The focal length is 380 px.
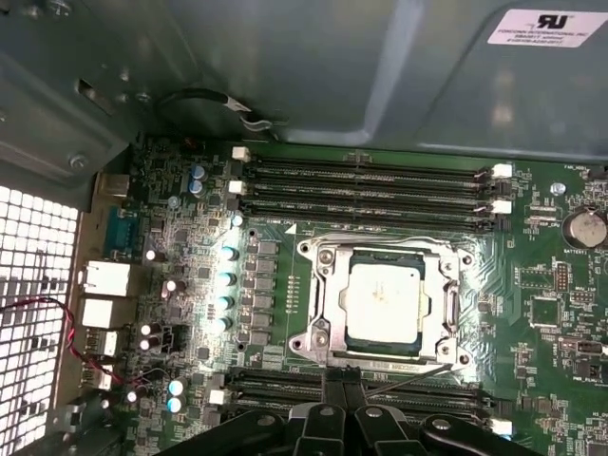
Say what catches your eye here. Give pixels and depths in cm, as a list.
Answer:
- cpu cover (327, 305): 21.3 cm

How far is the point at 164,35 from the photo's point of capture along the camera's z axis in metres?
0.142

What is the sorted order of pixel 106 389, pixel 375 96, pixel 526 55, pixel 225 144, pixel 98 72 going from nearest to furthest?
pixel 526 55
pixel 98 72
pixel 375 96
pixel 106 389
pixel 225 144

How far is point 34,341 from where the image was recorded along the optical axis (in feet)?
0.555

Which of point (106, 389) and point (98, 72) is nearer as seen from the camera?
point (98, 72)

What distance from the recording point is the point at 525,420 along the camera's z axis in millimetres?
206

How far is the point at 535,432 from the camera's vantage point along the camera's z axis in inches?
8.07

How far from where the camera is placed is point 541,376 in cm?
20.8

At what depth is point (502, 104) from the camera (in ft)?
0.550

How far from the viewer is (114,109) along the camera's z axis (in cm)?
16.8

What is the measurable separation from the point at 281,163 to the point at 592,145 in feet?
0.562

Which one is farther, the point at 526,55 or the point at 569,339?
the point at 569,339

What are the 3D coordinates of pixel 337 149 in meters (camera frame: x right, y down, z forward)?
(0.022, -0.052, 0.230)

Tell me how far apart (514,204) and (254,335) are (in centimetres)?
17.0

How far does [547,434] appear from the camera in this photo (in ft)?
0.671

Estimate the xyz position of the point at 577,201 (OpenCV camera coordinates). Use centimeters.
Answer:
(16.3, -2.0, 22.0)

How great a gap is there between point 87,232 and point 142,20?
0.380 ft

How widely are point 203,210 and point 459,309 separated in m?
0.161
